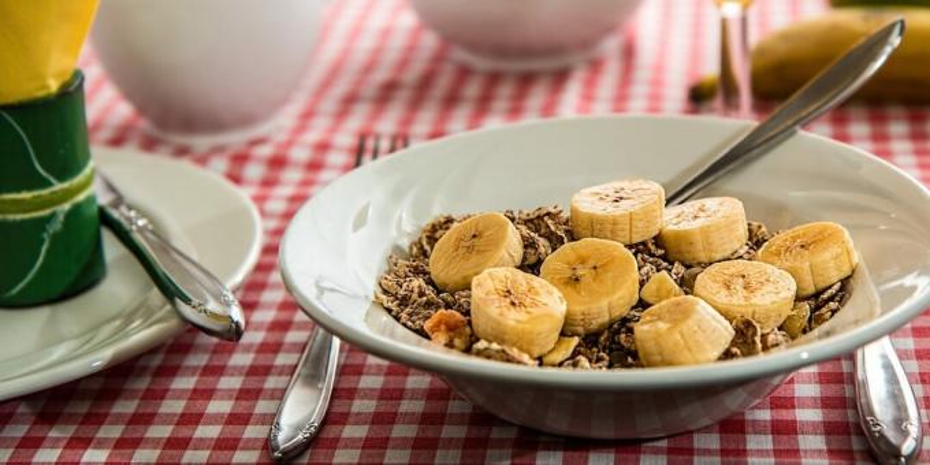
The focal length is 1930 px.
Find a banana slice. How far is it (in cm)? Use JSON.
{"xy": [813, 255], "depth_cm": 62.6}
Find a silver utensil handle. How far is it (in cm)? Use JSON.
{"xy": [799, 107], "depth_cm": 72.5}
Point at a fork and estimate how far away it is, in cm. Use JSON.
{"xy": [317, 353], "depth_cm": 66.9}
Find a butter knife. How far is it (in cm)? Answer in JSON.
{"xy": [171, 268], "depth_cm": 70.1}
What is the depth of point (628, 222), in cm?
64.6
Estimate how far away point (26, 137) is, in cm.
68.7
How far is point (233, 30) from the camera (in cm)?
88.3
